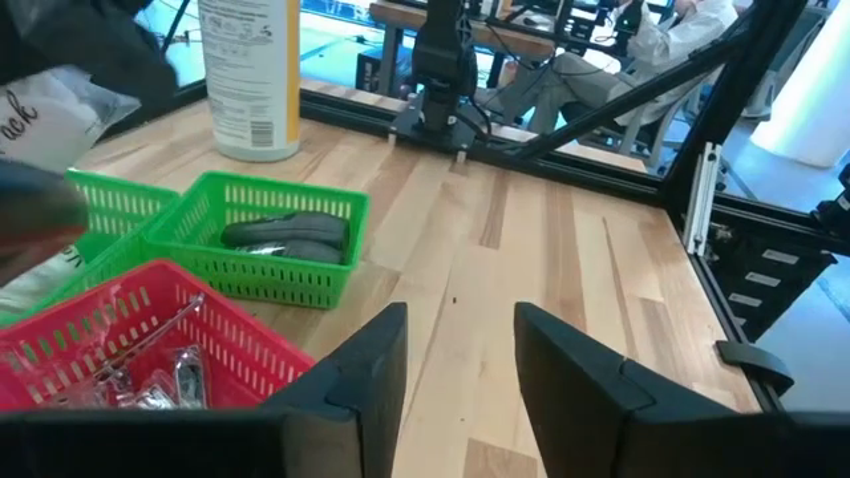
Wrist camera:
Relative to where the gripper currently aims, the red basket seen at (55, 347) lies 22.6 centimeters left and 8.5 centimeters down.
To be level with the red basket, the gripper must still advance 11.3 centimeters.
